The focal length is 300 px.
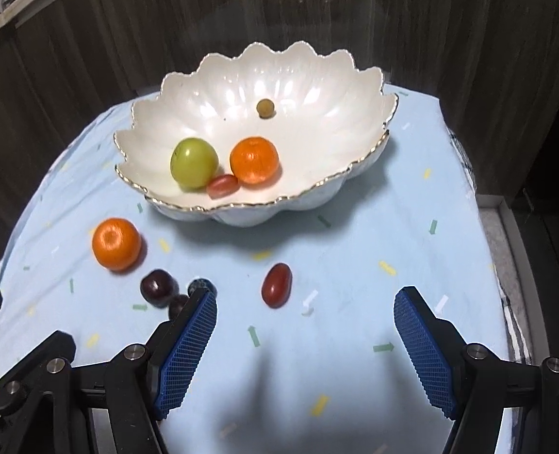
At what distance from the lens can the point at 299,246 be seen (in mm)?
241

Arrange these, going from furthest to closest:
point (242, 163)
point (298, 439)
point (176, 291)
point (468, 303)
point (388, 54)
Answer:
point (388, 54)
point (242, 163)
point (176, 291)
point (468, 303)
point (298, 439)

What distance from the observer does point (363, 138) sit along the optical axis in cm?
27.1

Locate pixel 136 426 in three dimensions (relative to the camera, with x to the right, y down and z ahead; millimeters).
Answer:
(-33, 45, 51)

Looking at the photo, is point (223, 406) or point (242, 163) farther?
point (242, 163)

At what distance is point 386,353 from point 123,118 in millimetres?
481

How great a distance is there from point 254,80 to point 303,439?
386 millimetres

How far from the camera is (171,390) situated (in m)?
0.073

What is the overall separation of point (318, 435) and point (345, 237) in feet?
0.498

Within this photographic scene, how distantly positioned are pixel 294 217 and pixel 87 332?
0.215m

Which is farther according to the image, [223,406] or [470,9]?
[470,9]

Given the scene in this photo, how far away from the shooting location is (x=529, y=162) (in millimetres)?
533

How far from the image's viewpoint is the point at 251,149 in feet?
0.851

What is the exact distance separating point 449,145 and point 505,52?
0.371 metres

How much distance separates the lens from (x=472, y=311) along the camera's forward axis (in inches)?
6.93

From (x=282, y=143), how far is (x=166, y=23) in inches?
16.30

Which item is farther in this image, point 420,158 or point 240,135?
point 240,135

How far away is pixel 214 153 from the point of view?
0.885 ft

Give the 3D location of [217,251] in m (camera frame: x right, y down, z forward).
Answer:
(-0.053, 0.021, 0.250)

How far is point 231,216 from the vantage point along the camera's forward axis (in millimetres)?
199

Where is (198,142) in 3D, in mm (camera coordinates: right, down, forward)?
(-76, -77, 262)

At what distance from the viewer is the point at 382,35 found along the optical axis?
435 mm

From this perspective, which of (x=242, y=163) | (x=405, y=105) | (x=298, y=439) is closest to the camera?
(x=298, y=439)
